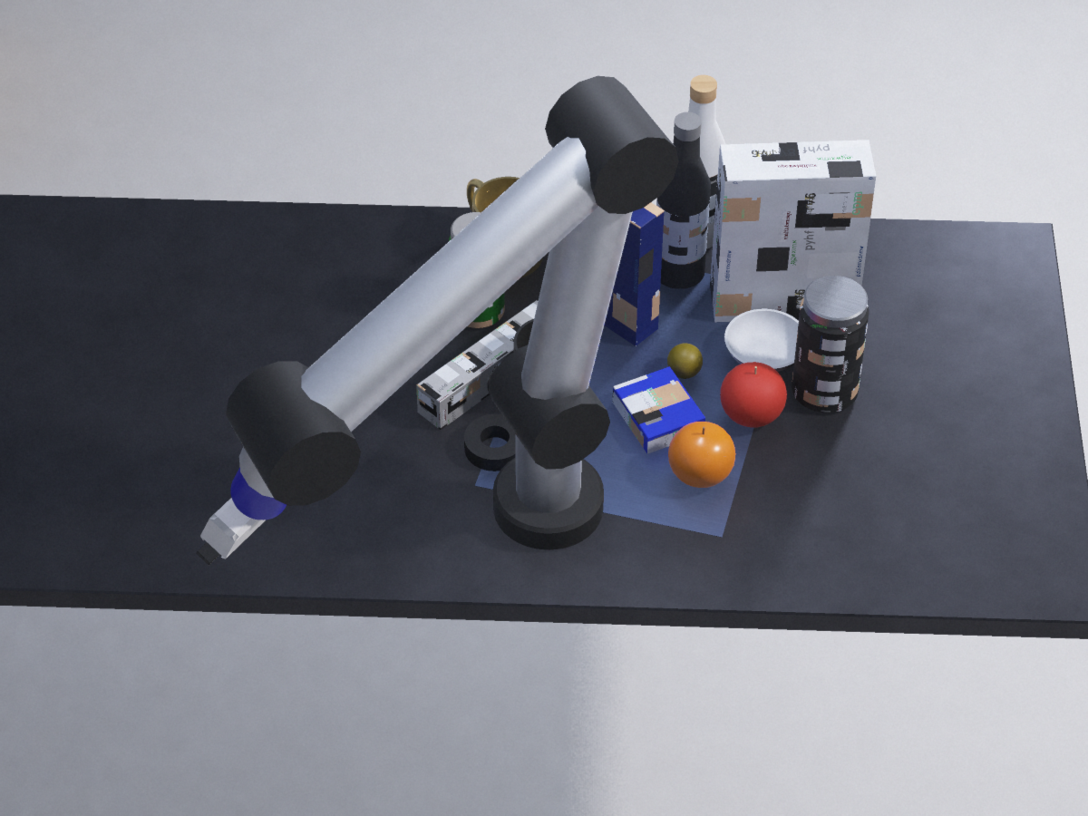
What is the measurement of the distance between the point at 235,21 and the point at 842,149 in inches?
79.49

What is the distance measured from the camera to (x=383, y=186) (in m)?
4.338

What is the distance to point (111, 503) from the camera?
2.794 meters

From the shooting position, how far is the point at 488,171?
436.3cm

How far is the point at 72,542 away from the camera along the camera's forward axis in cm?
275.7

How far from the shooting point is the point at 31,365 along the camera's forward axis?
9.615 ft

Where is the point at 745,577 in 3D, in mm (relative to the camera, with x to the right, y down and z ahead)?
(211, 177, 2729)

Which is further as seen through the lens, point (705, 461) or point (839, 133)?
point (839, 133)

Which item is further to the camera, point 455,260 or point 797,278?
point 797,278

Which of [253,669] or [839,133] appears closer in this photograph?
[253,669]

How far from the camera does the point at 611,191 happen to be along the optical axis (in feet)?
7.921

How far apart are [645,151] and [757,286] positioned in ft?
1.866

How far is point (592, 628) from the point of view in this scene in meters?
3.714

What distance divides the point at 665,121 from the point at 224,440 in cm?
176.9

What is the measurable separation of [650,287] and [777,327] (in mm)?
162

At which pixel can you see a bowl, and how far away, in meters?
(762, 338), 2.957 meters

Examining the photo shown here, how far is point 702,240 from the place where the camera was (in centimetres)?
297.4

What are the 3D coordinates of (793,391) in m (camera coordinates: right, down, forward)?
(0.277, -0.019, 2.893)
